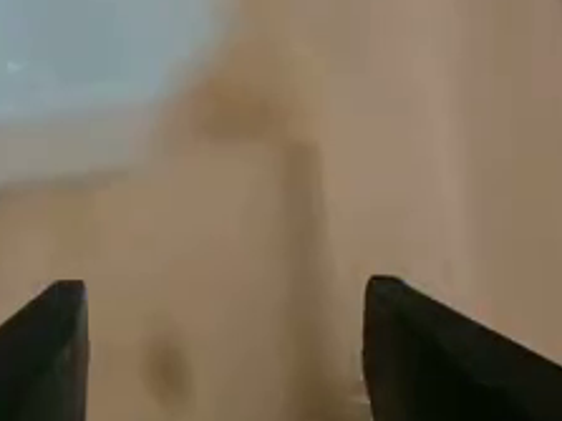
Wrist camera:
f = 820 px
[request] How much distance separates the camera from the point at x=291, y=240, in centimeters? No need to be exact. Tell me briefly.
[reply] The point at x=291, y=240 is at a depth of 24 cm.
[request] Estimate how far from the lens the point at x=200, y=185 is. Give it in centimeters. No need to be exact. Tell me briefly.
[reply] The range from the camera to the point at x=200, y=185 is 24 cm.
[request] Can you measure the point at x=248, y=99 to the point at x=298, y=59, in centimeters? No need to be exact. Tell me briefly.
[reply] Measured in 3D, the distance from the point at x=248, y=99 to the point at x=298, y=59 is 2 cm.
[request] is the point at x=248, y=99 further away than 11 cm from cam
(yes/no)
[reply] yes
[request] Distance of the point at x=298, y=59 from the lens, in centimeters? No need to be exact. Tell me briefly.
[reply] The depth of the point at x=298, y=59 is 26 cm.
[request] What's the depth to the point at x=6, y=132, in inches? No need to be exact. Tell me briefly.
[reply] From the viewpoint of this photo, the point at x=6, y=132 is 7 in away.
